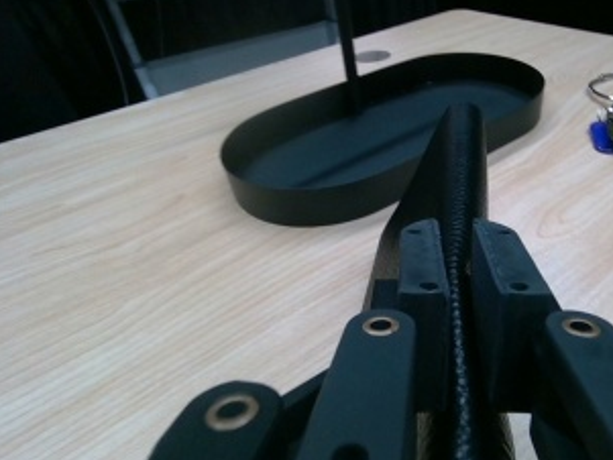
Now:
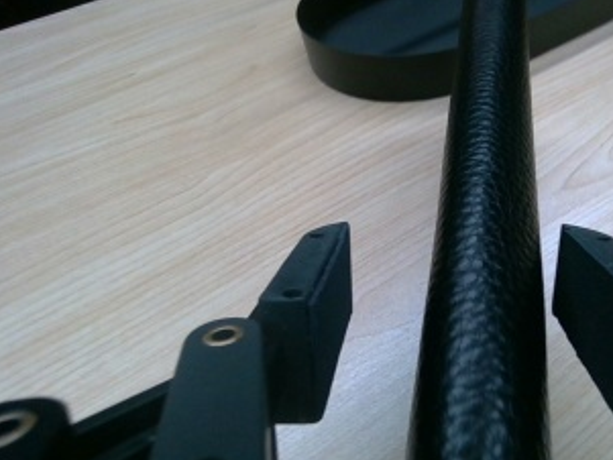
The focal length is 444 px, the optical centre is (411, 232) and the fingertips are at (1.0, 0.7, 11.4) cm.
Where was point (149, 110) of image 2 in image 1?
[72, 241]
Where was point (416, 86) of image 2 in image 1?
[326, 212]
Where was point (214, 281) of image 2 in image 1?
[117, 415]
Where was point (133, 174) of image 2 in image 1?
[46, 306]
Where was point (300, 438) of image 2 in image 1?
out of view
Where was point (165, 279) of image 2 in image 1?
[64, 417]
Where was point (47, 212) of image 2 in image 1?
out of view
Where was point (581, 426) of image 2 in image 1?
out of view
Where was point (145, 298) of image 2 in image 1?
[40, 438]
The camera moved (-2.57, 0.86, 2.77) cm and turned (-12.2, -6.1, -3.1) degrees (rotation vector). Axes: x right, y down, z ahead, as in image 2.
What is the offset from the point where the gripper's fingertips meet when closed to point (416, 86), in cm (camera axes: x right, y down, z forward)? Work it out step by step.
Same point in image 1: (326, 212)
Lens distortion: small
With the camera's turn undone = (326, 212) rotated by (12.2, 6.1, 3.1) degrees = (376, 112)
Disparity in x = 376 − 416 = -40 px
Pixels from centre = 376 − 411 = -35 px
Depth = (focal length × move right − pixels from centre × move ahead) / disparity = (444 × (-2.57) − (-35) × 2.77) / (-40) = (-1141.08 − (-96.95)) / (-40) = -1044.13 / (-40) = 26.1 cm
Right of the camera = (x − centre x) × depth / focal length = (416 − 411) × 26.1 / 444 = 0.3 cm
Down from the camera = (y − centre y) × depth / focal length = (86 − 232) × 26.1 / 444 = -8.6 cm
Offset = (right, down, depth) − fingertips = (0.3, -8.6, 26.1) − (1.0, 0.7, 11.4) = (-0.7, -9.3, 14.7) cm
If I closed now, would that point be between the fingertips? no
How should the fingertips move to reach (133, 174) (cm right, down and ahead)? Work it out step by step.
Same point in image 1: (46, 306)
Lens distortion: small, but there's too little parallax to triangulate reliably
Depth by eye ≈ 24.8 cm
Right of the camera ≈ -15.7 cm
Down from the camera ≈ -3.3 cm
Offset = (right, down, depth) − fingertips = (-15.7, -3.3, 24.8) − (1.0, 0.7, 11.4) = (-16.7, -4.0, 13.4) cm
If I closed now, would that point be between the fingertips? no
